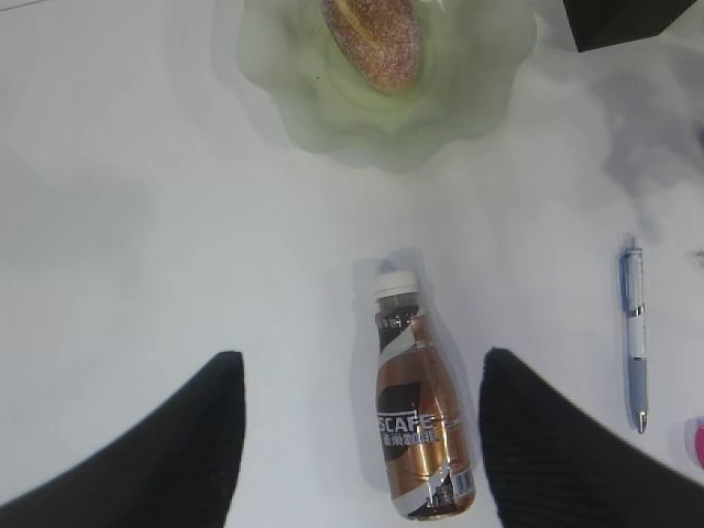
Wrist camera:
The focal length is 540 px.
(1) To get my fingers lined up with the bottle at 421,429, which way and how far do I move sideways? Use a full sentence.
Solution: With respect to the gripper tips, the lateral displacement of the bottle at 421,429 is 42mm right.
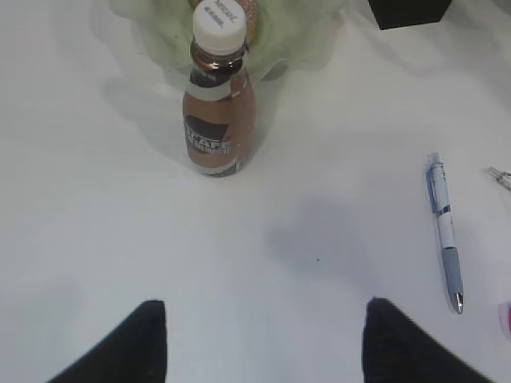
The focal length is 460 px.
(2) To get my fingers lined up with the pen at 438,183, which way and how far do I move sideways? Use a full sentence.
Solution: With respect to the gripper tips, the lateral displacement of the pen at 438,183 is 160mm right.
